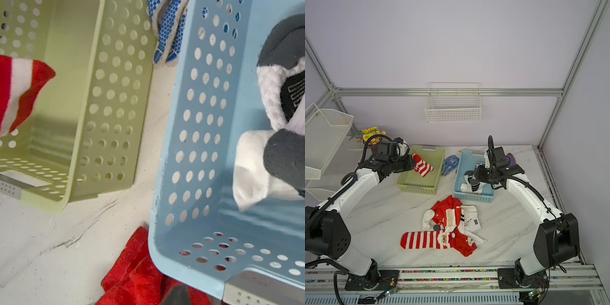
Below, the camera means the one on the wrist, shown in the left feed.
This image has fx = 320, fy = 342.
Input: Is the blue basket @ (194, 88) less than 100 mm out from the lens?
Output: nope
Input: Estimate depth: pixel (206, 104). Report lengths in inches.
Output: 10.2 in
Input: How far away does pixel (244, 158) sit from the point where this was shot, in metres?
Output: 0.255 m
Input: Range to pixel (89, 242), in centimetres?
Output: 41.6 cm
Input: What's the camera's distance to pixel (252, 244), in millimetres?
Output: 259 mm
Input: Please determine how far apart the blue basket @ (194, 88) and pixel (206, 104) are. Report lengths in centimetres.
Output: 2.1 cm
